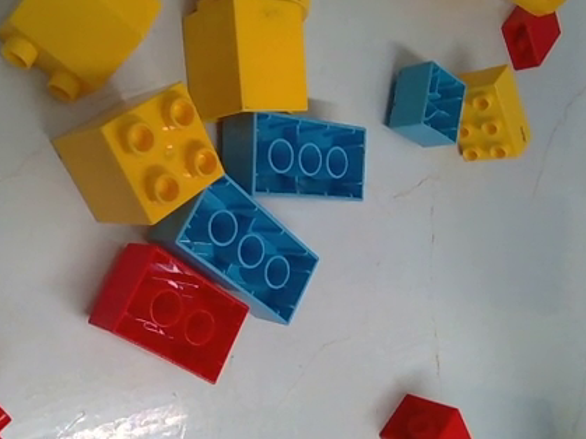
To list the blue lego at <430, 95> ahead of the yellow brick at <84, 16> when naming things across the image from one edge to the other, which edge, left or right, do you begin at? right
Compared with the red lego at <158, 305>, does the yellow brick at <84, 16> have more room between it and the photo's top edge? no
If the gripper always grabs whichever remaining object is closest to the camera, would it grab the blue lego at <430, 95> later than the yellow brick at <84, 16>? yes
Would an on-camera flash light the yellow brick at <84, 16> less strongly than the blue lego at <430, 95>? no
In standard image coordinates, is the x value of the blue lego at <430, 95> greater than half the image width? yes
